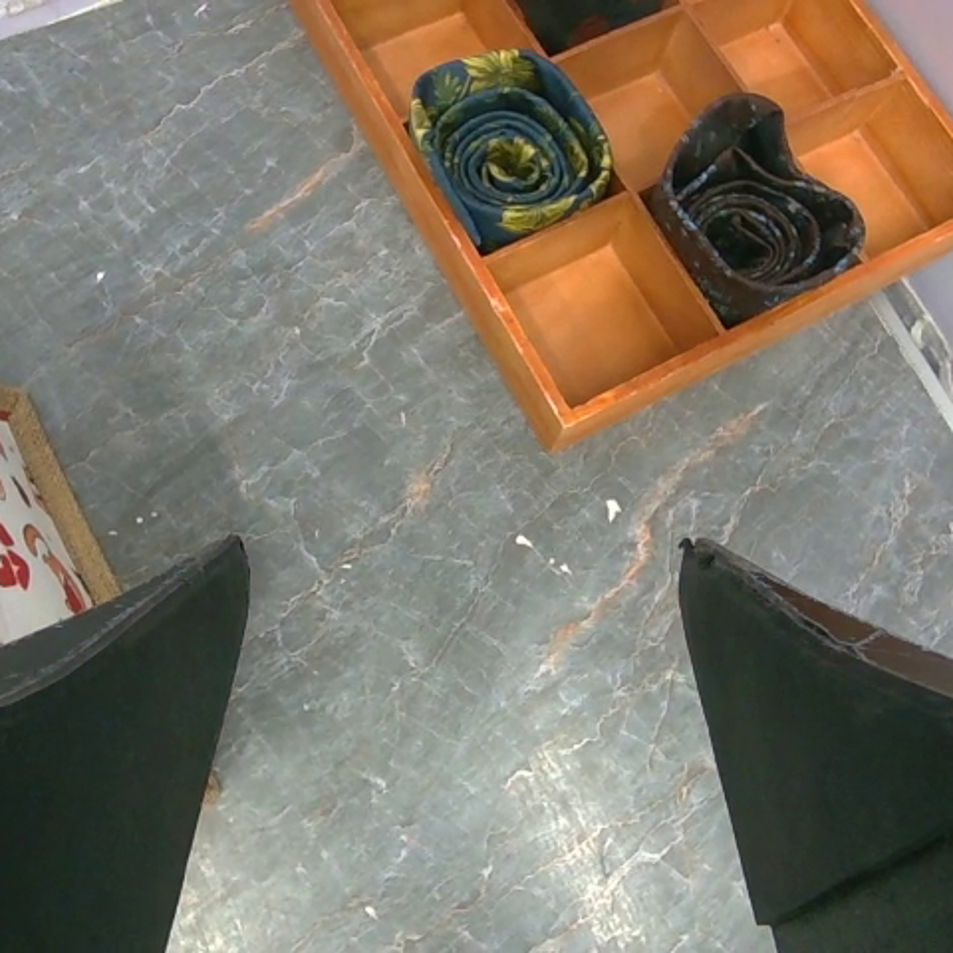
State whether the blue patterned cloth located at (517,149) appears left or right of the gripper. right
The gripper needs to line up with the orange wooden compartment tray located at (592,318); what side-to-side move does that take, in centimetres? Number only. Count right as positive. 6.6
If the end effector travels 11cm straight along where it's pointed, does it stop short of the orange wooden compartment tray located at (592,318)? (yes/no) Yes
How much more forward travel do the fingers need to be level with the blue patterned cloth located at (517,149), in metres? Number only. 0.289
